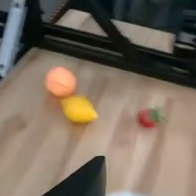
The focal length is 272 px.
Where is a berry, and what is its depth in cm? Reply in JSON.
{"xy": [149, 118], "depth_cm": 45.6}
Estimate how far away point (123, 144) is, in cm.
43.6
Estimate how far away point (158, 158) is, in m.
0.426
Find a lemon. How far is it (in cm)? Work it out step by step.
Position in the image: (78, 109)
Edge pixels: (75, 95), (83, 123)
Size in the image = √((83 − 75)² + (123 − 95)²) = 29 px
Real size ≈ 4.7 cm
Depth = focal length × real size / size in the image = 272 × 4.7 / 29 = 44.1 cm
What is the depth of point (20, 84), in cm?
49.7
